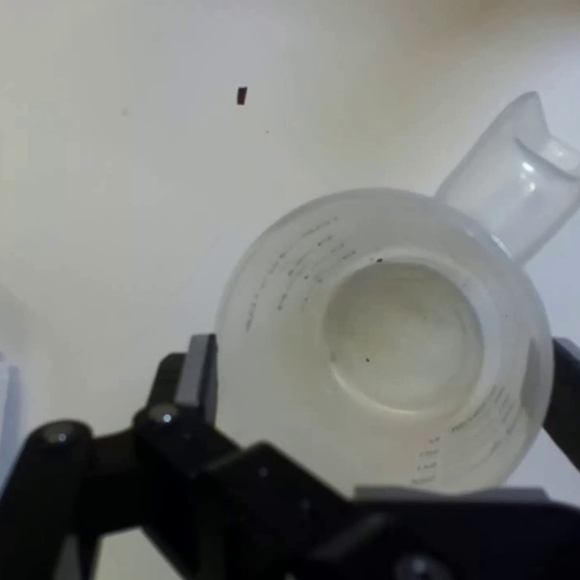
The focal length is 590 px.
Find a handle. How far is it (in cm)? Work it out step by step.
Pixel: (523, 180)
Edges: (482, 134), (575, 210)
Apparent size = sqrt((575 - 482)^2 + (210 - 134)^2) = 120 px
Physical size ≈ 4.2 cm
Depth = focal length * physical size / apparent size = 590 * 4.2 / 120 = 20.6 cm
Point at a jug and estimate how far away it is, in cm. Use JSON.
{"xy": [387, 351], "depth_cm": 22.4}
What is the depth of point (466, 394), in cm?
20.8
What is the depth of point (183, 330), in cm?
26.1
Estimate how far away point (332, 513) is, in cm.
8.5
